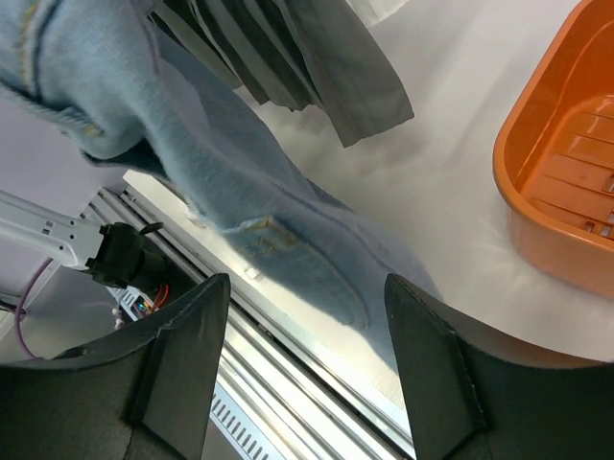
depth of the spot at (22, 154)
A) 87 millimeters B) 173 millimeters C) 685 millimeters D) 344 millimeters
C

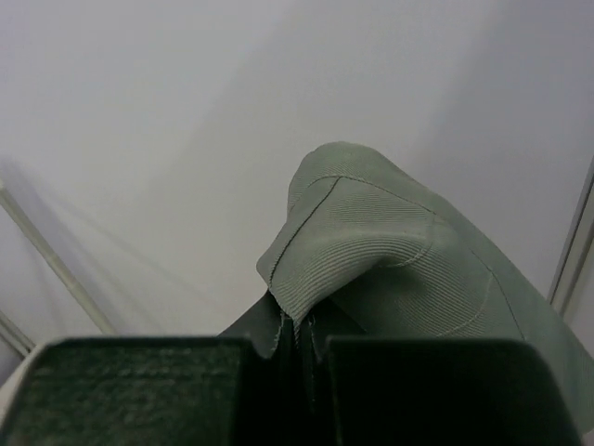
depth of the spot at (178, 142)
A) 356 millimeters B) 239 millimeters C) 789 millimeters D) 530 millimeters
D

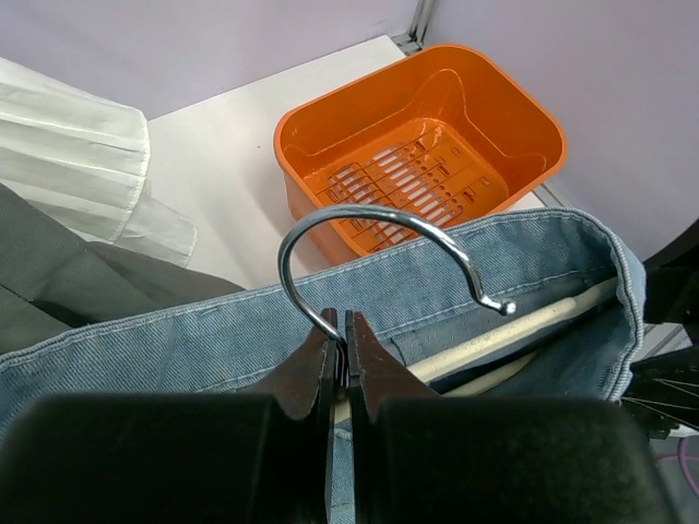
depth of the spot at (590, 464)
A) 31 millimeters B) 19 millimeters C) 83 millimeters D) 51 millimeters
A

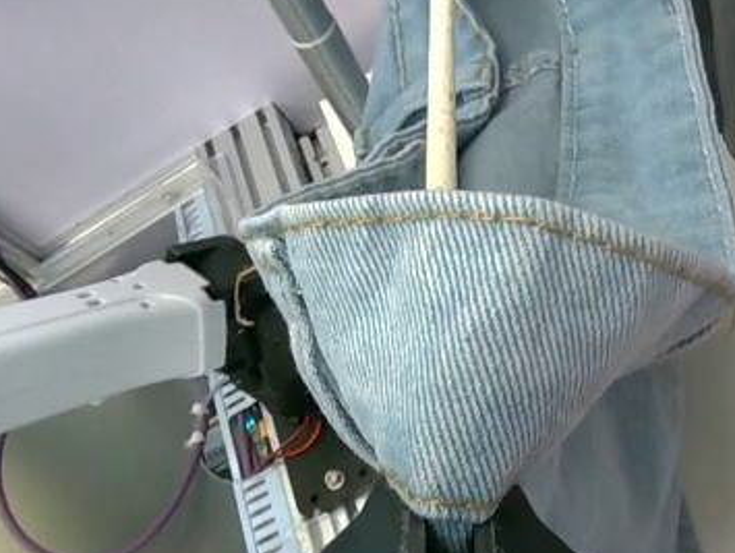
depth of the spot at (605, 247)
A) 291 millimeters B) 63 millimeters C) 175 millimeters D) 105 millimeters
D

